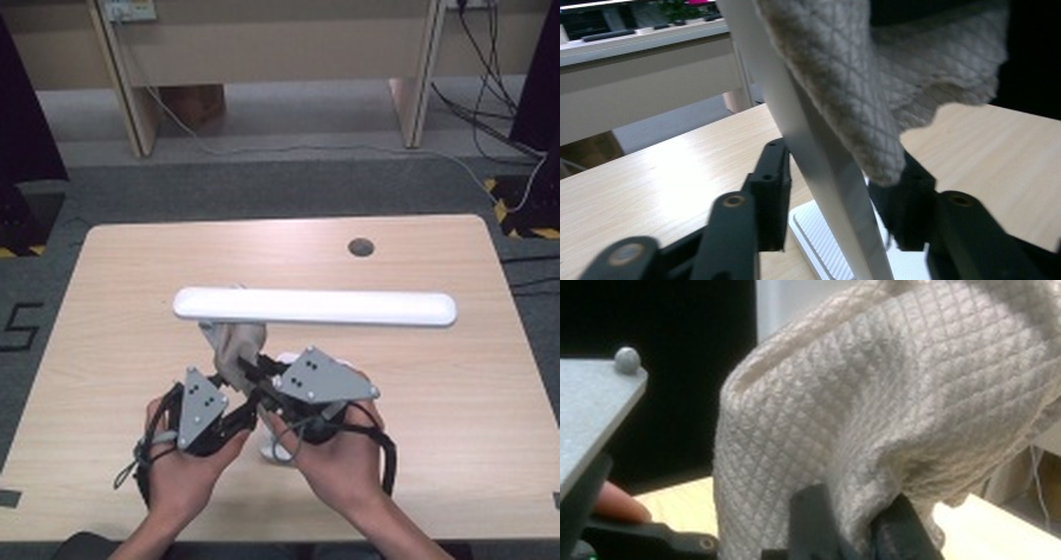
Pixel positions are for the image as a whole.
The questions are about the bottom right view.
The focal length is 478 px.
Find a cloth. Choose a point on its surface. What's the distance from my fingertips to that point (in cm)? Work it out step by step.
Where the fingertips would meet: at (839, 519), depth ~ 11.2 cm
Cloth: at (908, 394), depth ~ 8.3 cm
Ahead = object depth - fingertip depth = 8.3 - 11.2 = -2.9 cm
Right of the fingertips ~ 1.0 cm
Down from the fingertips ~ -2.3 cm
Total distance = sqrt(ahead**2 + right**2 + down**2) = sqrt((-2.9)**2 + 1.0**2 + (-2.3)**2) = 3.8 cm
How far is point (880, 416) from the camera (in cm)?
8.7
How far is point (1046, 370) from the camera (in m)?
0.080
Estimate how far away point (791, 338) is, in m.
0.094
